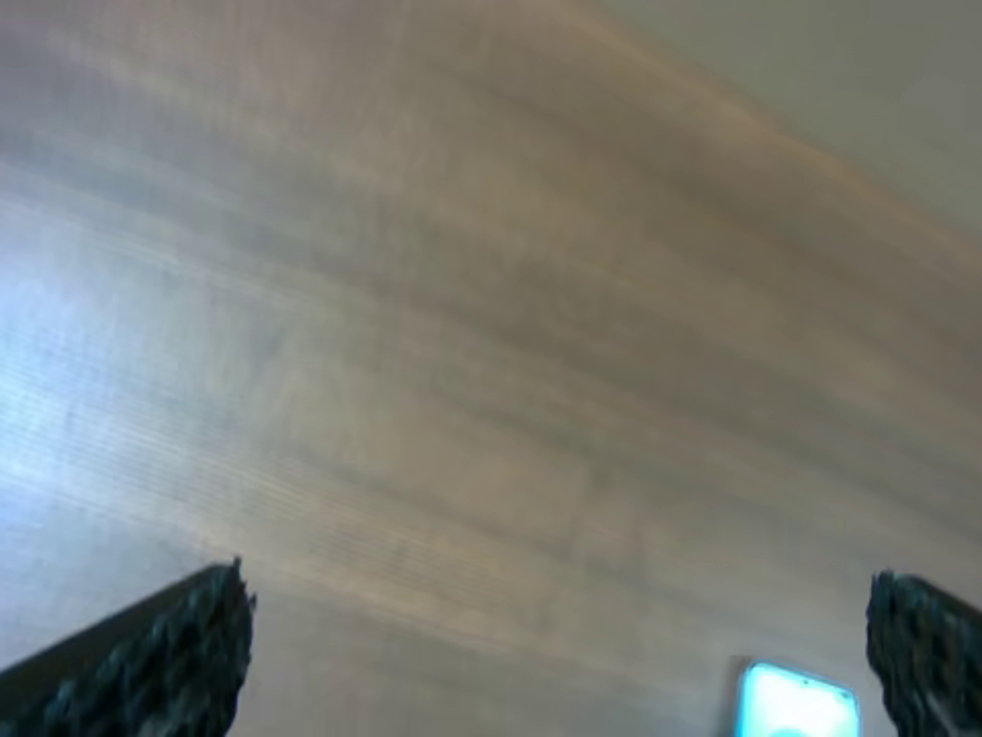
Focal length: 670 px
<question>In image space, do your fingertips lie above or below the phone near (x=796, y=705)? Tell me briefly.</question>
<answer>In the image, the fingertips are above the phone near (x=796, y=705).</answer>
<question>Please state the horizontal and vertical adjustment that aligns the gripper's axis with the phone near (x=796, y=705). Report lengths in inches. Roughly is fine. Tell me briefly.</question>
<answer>Move 5 inches to the right and 9 inches down.</answer>
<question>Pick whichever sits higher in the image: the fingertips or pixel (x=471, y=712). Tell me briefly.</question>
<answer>The fingertips are higher in the image.</answer>
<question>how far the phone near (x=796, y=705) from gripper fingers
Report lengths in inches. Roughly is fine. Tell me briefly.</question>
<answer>The fingertips are 12 inches from the phone near (x=796, y=705).</answer>
